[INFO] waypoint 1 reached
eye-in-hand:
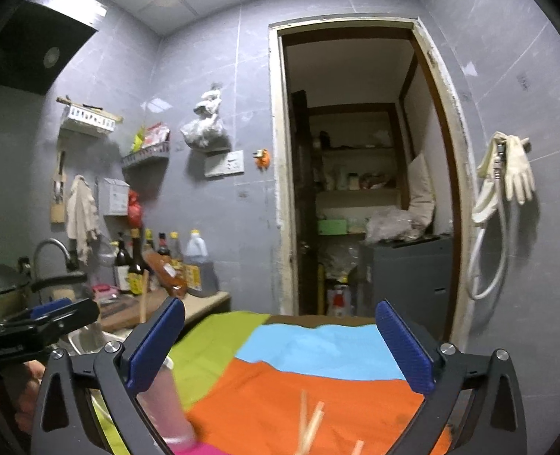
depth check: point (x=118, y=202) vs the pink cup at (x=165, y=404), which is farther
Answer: Point (x=118, y=202).
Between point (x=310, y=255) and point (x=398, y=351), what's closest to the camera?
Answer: Point (x=398, y=351).
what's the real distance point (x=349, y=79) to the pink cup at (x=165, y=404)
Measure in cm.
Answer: 230.9 cm.
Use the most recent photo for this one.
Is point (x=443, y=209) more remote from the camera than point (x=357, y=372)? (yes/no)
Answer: Yes.
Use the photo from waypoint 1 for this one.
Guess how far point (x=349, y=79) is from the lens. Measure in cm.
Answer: 171.4 cm.
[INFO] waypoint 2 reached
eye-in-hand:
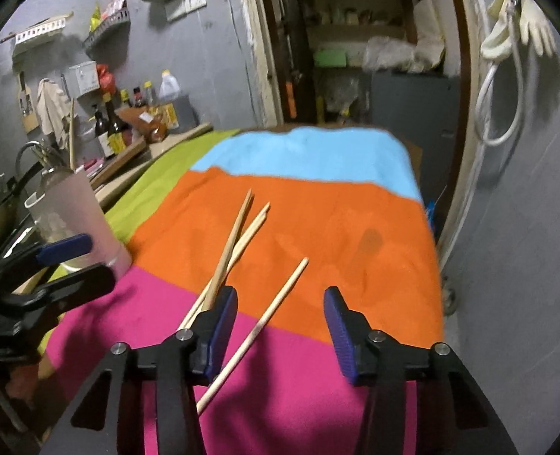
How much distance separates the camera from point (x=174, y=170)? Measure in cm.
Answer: 38.3 cm.
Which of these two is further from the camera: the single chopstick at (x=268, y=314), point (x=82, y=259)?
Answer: Point (x=82, y=259).
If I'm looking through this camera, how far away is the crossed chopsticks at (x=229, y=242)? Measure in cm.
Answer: 22.2 cm.
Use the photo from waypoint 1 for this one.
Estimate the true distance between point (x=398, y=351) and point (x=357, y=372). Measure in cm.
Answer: 31.3 cm.
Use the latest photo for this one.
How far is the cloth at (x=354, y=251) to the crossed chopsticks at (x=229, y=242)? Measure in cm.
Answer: 11.9 cm.
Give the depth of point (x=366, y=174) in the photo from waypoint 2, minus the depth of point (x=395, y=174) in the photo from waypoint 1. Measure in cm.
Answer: -157.7 cm.
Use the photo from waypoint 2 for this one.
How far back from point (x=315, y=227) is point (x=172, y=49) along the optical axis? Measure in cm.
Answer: 35.7 cm.
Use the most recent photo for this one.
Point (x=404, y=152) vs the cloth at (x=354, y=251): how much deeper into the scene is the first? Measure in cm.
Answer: 13.9 cm.
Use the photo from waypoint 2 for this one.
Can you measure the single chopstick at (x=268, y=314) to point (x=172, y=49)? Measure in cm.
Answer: 92.3 cm.
